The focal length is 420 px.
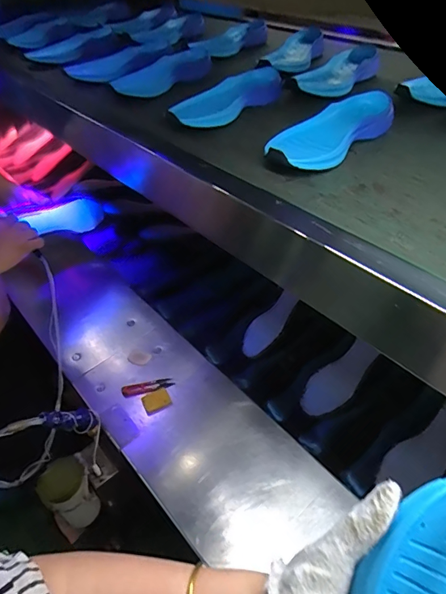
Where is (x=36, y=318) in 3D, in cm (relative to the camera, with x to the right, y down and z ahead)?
(-48.9, 5.6, 110.8)

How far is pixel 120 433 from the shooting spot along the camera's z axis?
778 mm

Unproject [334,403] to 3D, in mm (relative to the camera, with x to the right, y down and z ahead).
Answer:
(220, 211, 836)

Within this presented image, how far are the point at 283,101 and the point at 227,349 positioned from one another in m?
0.53

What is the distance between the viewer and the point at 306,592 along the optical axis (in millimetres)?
282

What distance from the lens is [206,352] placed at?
96.4cm

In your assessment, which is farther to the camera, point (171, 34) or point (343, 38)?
point (171, 34)

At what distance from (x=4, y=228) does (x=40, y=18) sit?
1.00m

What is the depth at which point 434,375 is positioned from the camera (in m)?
0.87

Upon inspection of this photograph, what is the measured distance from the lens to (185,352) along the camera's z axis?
2.995ft

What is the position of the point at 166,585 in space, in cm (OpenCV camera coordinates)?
(-4.2, 21.8, 31.9)

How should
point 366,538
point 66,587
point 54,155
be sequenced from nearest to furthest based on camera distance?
point 366,538
point 66,587
point 54,155

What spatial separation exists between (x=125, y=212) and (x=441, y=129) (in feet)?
2.99

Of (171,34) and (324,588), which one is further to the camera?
(171,34)

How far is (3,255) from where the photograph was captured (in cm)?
80.5

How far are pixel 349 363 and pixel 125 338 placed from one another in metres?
0.49

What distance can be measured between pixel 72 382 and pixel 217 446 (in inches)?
13.66

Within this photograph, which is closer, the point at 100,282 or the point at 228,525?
the point at 228,525

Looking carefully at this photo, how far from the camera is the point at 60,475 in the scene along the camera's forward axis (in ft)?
2.55

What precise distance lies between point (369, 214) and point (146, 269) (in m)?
0.86

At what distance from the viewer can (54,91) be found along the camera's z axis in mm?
1098

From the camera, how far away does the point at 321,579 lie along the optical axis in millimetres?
282

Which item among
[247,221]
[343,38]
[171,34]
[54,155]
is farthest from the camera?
[54,155]
